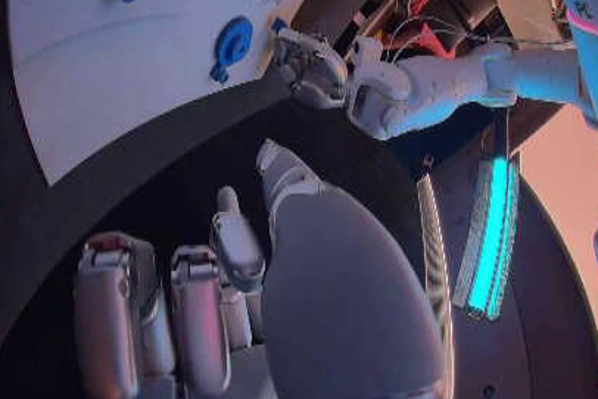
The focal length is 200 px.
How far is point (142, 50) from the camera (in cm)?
12.8
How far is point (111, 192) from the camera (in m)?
0.219
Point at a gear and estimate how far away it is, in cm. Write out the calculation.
Location: (231, 40)
Opposite edges: (220, 82), (242, 16)
Size in pixels = √((242 − 220)² + (82 − 16)²) = 70 px
True size ≈ 8.0 cm
Depth = focal length × true size ÷ size in pixels = 200 × 8.0 ÷ 70 = 22.9 cm
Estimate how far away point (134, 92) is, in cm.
15.4
